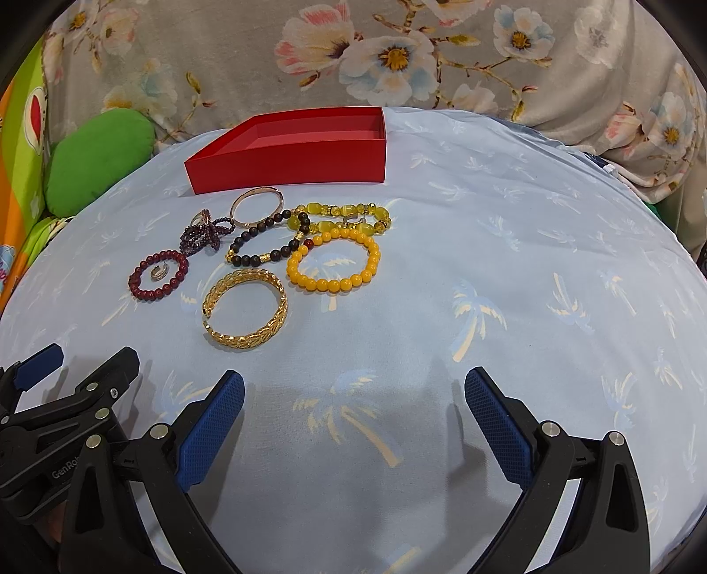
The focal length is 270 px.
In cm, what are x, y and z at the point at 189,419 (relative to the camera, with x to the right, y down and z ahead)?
(-5.5, 4.1, 7.2)

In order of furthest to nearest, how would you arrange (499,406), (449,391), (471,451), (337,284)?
(337,284), (449,391), (471,451), (499,406)

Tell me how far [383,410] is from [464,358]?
51 mm

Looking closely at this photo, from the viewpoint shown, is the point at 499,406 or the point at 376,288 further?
the point at 376,288

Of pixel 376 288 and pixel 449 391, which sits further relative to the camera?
pixel 376 288

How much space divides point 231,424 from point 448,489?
9.5 cm

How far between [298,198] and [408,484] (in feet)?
0.804

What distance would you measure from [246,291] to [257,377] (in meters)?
0.065

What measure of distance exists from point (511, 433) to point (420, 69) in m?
0.671

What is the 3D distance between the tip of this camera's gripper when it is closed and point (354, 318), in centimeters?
3.4

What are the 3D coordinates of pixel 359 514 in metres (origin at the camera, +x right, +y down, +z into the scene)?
(0.001, 0.088, 0.085)

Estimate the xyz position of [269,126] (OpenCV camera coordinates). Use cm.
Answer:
(-15.6, -30.9, 40.9)

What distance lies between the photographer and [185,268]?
0.608 feet

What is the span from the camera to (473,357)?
133 mm

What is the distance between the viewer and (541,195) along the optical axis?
0.275m

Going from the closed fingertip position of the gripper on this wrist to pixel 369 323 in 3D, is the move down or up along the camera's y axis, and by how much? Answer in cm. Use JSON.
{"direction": "up", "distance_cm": 2.2}

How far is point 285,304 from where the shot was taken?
0.158 metres

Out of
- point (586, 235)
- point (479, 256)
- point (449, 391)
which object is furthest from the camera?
point (586, 235)

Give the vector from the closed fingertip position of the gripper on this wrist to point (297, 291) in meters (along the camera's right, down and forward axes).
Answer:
(-0.037, -0.040, 0.040)

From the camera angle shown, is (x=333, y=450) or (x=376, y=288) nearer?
(x=333, y=450)

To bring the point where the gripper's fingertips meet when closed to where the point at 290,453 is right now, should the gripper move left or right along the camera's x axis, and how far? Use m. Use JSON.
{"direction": "left", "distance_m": 0.029}

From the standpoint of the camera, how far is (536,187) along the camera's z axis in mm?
290

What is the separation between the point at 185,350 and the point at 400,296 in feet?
0.445

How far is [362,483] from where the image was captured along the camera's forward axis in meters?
0.095

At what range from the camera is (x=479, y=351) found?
0.445 feet

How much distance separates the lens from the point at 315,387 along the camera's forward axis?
0.125m

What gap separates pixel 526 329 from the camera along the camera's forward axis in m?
0.143
